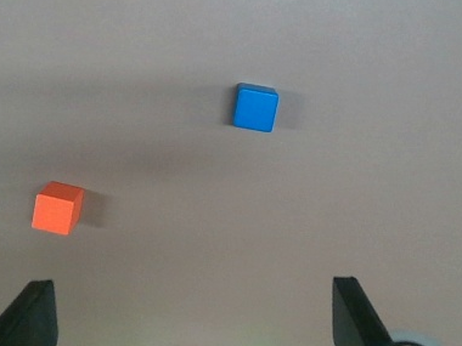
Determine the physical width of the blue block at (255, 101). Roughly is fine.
Approximately 5 cm.
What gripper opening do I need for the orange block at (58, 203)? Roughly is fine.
Approximately 6 cm.
